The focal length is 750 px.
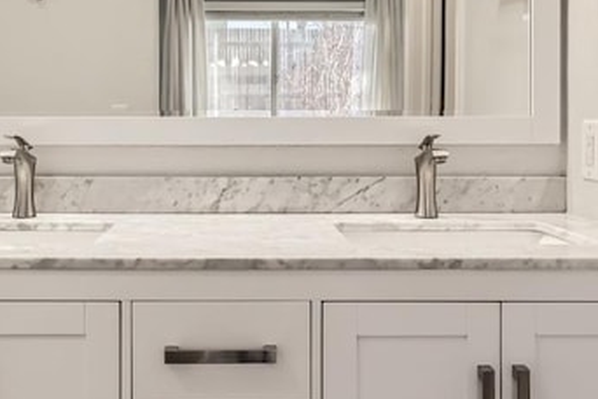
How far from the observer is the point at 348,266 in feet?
3.79

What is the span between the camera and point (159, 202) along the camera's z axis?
1.64m

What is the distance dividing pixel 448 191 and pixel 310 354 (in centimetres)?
67

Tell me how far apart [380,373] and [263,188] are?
596 mm

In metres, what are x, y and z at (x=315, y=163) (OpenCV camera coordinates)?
(0.04, -0.08, 1.69)

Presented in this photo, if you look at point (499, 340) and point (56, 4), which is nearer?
point (499, 340)

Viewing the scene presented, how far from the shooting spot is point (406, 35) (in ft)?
5.45

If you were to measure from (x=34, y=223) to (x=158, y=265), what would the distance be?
1.71ft

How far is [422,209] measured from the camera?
5.36 ft

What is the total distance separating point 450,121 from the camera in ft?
5.54

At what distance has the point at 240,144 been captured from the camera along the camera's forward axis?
1.65 m

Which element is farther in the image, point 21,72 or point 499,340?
point 21,72

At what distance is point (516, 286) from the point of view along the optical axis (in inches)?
46.6

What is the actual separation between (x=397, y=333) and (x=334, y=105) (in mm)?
642

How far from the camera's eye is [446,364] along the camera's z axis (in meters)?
1.18

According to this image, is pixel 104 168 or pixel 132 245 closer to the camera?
pixel 132 245

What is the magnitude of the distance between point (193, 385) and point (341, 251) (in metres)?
0.31

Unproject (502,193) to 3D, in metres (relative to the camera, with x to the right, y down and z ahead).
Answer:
(0.44, -0.02, 1.71)

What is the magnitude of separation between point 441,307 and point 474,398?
143 mm

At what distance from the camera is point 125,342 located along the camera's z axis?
1131mm

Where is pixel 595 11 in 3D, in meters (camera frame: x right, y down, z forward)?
(0.59, -0.38, 1.56)
